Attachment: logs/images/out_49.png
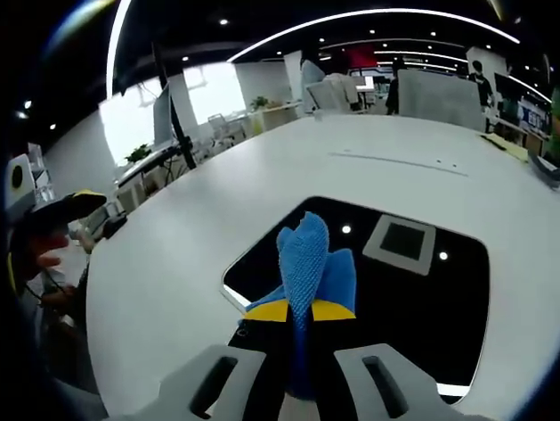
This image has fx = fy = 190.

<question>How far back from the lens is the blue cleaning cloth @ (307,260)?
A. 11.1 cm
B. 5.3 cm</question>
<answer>A</answer>
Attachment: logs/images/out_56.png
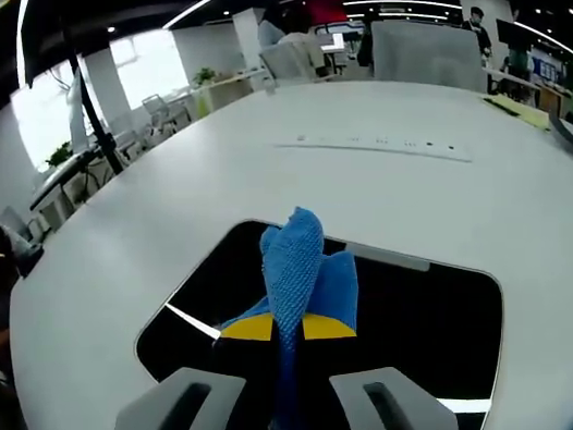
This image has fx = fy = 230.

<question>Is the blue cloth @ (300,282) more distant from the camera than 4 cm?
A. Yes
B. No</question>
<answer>A</answer>
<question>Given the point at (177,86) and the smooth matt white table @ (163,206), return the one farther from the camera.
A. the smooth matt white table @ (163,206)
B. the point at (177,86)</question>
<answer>B</answer>
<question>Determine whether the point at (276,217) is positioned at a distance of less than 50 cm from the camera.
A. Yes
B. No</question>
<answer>A</answer>
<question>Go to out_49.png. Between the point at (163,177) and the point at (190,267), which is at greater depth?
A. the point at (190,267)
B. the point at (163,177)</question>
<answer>B</answer>
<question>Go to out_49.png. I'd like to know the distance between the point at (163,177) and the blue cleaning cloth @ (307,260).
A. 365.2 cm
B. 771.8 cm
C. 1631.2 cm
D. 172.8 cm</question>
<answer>A</answer>
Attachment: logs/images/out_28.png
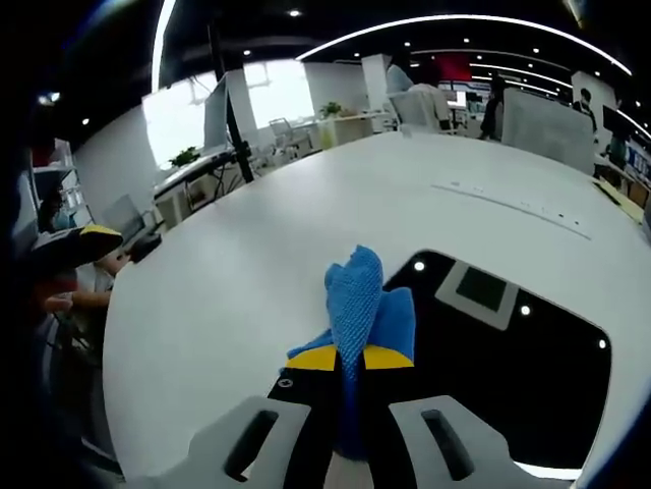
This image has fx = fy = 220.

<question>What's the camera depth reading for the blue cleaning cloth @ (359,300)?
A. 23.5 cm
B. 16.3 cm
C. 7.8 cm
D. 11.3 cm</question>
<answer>D</answer>
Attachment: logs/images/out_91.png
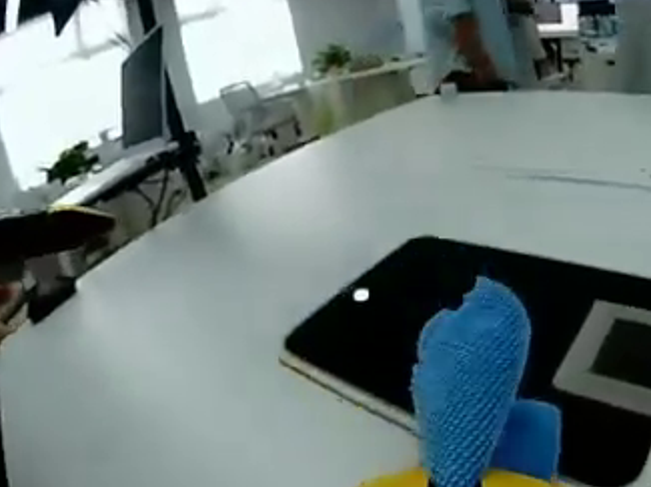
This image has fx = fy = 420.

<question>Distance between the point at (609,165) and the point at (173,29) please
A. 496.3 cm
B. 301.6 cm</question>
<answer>A</answer>
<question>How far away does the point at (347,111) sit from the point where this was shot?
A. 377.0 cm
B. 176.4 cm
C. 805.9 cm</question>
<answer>A</answer>
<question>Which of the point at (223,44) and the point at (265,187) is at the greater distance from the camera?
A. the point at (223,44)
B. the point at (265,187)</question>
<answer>A</answer>
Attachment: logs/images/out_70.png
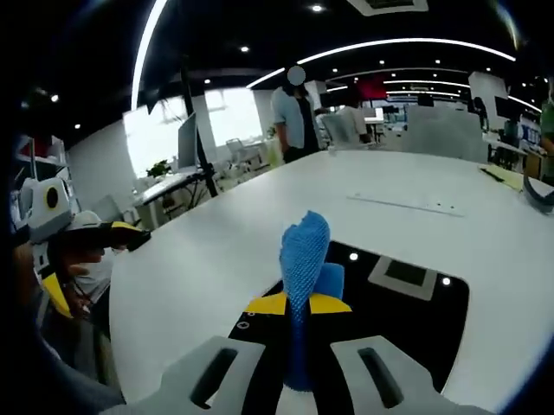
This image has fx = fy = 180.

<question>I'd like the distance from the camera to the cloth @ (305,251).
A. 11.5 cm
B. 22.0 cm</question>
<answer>A</answer>
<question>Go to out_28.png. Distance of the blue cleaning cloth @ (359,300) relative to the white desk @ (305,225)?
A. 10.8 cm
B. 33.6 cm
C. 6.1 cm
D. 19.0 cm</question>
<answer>D</answer>
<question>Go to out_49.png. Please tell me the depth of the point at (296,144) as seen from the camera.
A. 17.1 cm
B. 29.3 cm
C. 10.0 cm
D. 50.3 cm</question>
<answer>D</answer>
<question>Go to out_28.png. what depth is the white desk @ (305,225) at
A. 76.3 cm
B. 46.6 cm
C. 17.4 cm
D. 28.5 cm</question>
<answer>D</answer>
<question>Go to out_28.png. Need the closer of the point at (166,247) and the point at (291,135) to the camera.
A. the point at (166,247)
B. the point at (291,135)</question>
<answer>A</answer>
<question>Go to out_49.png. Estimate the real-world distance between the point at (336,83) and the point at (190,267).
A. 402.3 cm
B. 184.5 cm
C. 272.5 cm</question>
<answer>B</answer>
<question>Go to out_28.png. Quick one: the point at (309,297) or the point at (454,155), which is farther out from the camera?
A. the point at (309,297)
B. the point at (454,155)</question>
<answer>B</answer>
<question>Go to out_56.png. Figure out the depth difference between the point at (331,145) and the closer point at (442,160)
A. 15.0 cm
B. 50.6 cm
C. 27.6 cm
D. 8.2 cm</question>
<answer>D</answer>
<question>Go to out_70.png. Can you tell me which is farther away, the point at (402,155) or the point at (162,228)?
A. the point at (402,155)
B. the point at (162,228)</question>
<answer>A</answer>
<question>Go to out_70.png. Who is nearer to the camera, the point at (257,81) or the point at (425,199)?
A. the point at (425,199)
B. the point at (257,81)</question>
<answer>A</answer>
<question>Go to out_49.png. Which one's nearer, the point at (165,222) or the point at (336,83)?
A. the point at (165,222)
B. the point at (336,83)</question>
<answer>A</answer>
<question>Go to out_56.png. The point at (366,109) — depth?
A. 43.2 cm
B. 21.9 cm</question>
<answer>A</answer>
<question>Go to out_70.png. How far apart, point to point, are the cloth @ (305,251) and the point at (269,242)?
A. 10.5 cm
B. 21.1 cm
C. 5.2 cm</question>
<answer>B</answer>
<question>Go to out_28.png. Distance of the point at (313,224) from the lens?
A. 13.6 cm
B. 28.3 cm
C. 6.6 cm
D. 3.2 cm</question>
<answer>B</answer>
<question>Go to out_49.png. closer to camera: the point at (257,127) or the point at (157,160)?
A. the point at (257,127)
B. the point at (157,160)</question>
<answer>B</answer>
